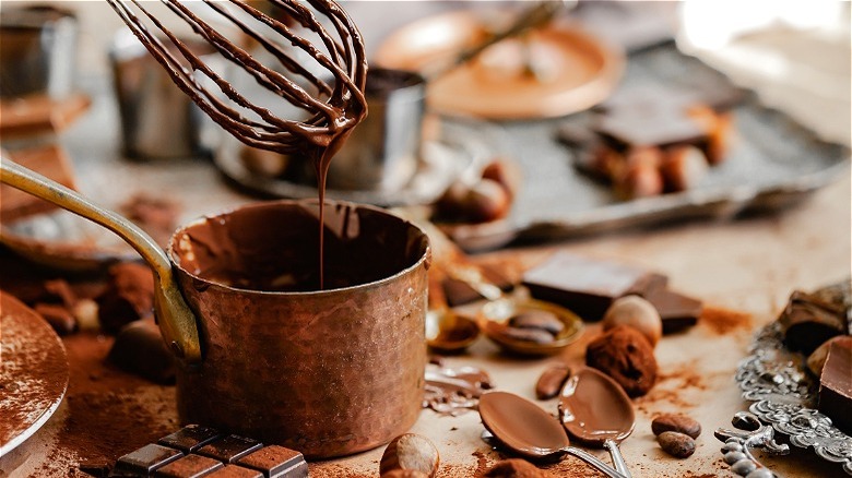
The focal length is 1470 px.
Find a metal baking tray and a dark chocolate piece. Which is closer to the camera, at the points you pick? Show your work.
Metal baking tray: pixel (722, 192), depth ≈ 84.9 cm
Dark chocolate piece: pixel (587, 283), depth ≈ 73.9 cm
Comparison: 73.9 < 84.9
Closer to the camera: dark chocolate piece
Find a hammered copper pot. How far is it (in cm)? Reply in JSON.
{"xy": [305, 327], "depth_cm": 59.3}
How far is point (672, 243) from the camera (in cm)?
83.4
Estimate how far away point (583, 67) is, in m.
1.05
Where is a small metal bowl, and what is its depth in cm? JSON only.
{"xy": [517, 307], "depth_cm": 73.4}
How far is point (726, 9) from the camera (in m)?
1.26
